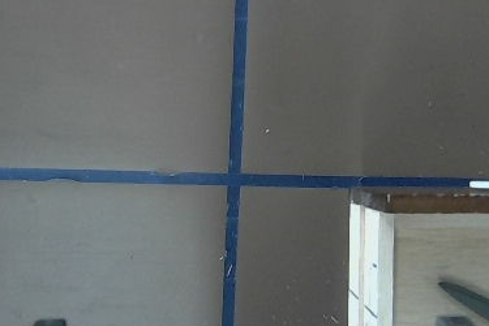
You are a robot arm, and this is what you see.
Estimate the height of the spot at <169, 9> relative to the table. ~0.0 centimetres.
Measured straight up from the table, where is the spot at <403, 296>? ~11.5 centimetres.
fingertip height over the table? ~31.8 centimetres.
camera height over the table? ~46.9 centimetres.
